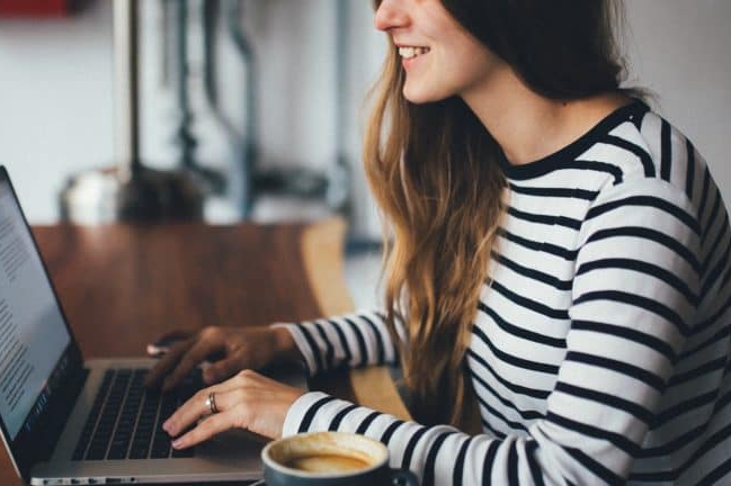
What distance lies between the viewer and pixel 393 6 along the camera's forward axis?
1.18m

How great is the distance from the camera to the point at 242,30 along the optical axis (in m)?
3.25

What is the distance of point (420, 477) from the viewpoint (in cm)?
88

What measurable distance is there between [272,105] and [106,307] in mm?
1919

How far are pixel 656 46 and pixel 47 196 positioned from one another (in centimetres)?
218

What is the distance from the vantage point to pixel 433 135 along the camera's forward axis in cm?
138

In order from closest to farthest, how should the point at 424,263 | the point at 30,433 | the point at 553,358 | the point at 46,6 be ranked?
1. the point at 30,433
2. the point at 553,358
3. the point at 424,263
4. the point at 46,6

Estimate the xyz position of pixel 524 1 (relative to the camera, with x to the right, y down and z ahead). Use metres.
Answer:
(0.18, -0.27, 1.07)

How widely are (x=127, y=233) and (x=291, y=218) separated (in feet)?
4.54

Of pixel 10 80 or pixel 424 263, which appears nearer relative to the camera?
pixel 424 263

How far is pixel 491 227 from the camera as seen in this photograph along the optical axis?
1258 millimetres

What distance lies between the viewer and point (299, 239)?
2.01 meters

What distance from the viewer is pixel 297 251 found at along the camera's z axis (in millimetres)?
1906

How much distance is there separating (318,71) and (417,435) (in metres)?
2.54

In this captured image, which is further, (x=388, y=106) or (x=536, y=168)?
(x=388, y=106)

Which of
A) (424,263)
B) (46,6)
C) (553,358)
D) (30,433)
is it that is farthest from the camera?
(46,6)

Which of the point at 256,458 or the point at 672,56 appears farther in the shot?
the point at 672,56

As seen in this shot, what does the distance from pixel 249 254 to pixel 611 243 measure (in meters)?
1.05

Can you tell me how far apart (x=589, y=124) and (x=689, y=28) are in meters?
2.44

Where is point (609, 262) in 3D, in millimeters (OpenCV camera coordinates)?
(235, 19, 924)

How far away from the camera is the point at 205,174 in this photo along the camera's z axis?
10.8 feet

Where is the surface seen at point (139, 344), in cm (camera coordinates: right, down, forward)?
(-32, 14, 134)

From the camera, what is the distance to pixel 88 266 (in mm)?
1750
